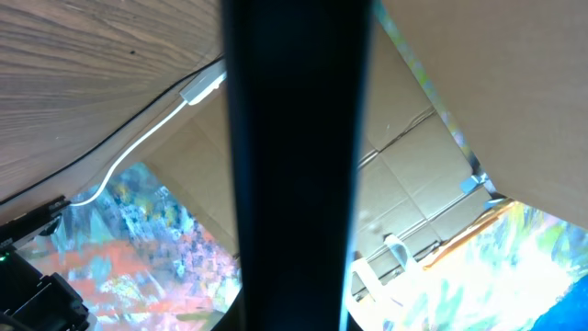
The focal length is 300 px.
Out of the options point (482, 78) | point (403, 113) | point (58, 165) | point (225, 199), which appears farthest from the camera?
point (225, 199)

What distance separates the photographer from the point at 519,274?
42.77 inches

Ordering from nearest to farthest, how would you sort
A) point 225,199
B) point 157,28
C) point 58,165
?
point 157,28
point 58,165
point 225,199

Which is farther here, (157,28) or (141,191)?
(141,191)

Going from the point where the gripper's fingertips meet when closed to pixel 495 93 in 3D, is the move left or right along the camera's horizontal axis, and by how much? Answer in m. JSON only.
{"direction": "right", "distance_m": 0.415}

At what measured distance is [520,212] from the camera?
1.01 m

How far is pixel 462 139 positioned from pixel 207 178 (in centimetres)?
82.2

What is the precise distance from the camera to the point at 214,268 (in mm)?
1065

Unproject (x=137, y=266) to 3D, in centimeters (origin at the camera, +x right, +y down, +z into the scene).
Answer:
(-55.7, 35.4, 104.9)

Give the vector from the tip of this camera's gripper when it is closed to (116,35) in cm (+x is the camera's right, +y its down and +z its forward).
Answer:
(-12.1, -12.3, 10.7)

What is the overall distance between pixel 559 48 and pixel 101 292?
1.40 meters

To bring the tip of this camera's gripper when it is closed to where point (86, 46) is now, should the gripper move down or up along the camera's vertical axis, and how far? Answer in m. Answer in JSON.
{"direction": "up", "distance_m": 0.110}

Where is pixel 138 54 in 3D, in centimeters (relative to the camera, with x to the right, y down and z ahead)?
(-13.3, -9.5, 25.2)

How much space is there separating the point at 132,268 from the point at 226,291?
0.34m

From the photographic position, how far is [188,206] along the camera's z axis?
0.99 meters

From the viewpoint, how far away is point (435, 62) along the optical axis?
2.460ft

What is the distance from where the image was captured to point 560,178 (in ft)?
2.00

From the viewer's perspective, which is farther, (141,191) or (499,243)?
(499,243)

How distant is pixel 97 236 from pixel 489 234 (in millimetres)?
1353

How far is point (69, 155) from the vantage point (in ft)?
1.17

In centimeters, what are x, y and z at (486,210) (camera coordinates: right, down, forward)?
(65.2, 15.0, 100.9)

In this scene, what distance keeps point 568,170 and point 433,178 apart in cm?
41.4

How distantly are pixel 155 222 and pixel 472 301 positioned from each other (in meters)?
1.19

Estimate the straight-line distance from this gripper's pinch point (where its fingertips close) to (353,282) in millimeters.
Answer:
1095

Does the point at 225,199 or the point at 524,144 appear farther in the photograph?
the point at 225,199

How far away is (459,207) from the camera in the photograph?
1005 millimetres

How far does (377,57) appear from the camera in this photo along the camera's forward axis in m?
0.87
